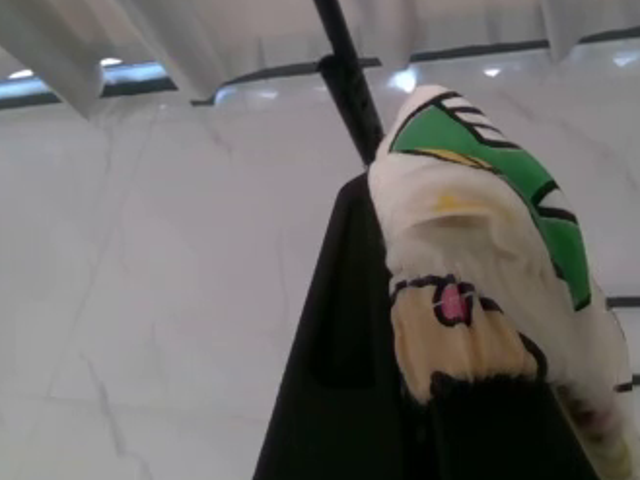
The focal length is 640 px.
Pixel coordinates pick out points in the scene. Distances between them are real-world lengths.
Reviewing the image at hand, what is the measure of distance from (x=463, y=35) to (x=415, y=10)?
13.4cm

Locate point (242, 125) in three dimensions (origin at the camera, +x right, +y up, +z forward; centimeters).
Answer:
(-20.2, 30.1, 165.0)

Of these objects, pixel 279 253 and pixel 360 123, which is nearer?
pixel 360 123

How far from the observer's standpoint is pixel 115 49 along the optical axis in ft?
5.704

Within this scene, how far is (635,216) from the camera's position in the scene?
1.197 metres

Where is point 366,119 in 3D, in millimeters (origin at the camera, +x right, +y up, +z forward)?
(50, 127, 660)

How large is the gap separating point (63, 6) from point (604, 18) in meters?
1.328

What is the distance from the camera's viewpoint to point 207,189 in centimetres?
157.5

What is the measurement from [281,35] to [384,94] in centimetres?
30.8

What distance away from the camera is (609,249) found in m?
1.181

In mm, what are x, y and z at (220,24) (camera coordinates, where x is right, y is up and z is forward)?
(-250, 549, 1581)

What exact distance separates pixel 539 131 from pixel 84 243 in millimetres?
1131

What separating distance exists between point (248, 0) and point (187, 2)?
15.3 centimetres

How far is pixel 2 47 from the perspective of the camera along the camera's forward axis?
5.205 feet

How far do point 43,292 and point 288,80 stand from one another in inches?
32.34

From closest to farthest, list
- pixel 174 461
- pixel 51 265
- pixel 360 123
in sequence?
pixel 360 123, pixel 174 461, pixel 51 265

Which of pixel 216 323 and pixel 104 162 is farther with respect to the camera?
pixel 104 162

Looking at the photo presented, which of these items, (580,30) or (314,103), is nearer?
(580,30)

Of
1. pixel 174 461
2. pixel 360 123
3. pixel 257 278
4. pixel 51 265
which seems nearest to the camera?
pixel 360 123

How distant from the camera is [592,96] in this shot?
1362 mm

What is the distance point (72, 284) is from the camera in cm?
155.4

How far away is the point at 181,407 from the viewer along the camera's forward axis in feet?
4.253

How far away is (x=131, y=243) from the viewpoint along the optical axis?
1559 millimetres
